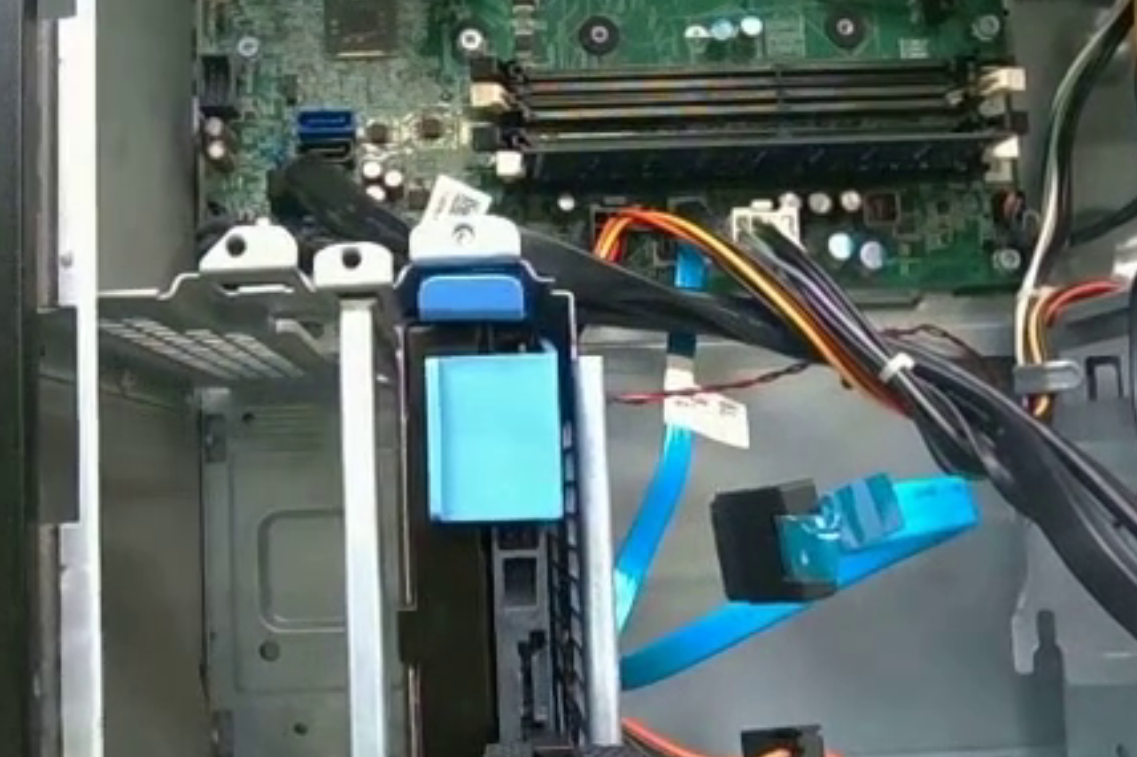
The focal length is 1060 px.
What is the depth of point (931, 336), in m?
0.317
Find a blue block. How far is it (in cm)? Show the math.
Location: (498, 423)
Opposite edges: (492, 358), (497, 522)
Size in the image = √((497 − 492)² + (522 − 358)²) = 164 px
True size ≈ 2.6 cm
Depth = focal length × true size ÷ size in the image = 1060 × 2.6 ÷ 164 = 16.8 cm
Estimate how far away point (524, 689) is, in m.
0.167
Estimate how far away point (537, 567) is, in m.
0.169
